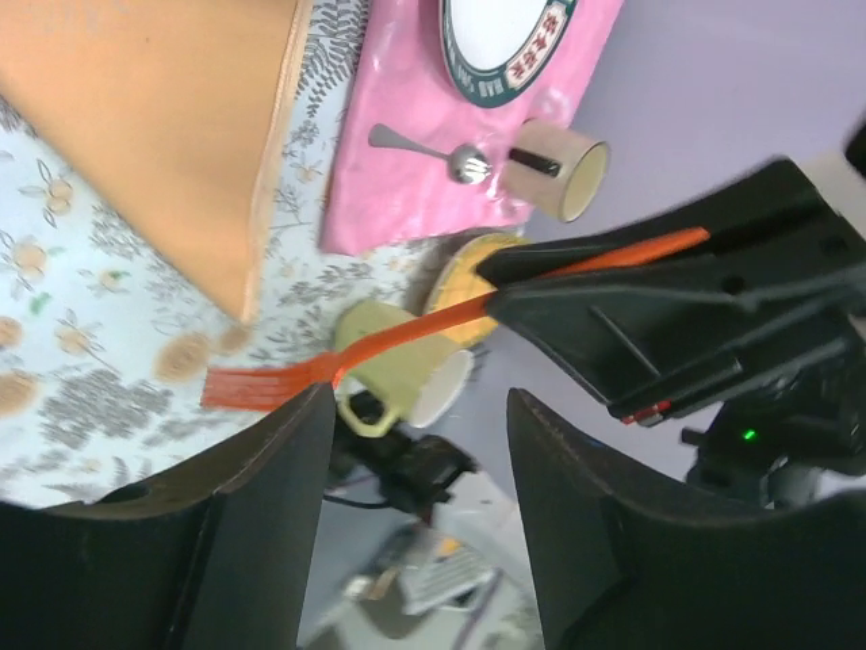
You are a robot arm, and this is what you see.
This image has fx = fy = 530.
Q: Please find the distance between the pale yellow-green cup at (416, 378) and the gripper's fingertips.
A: 29.1 centimeters
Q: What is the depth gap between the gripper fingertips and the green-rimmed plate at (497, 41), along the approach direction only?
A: 39.1 centimeters
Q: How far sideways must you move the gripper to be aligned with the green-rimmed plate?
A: 6.2 centimeters right
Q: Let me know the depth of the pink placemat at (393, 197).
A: 45.0 centimeters
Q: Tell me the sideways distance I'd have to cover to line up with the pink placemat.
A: 2.5 centimeters left
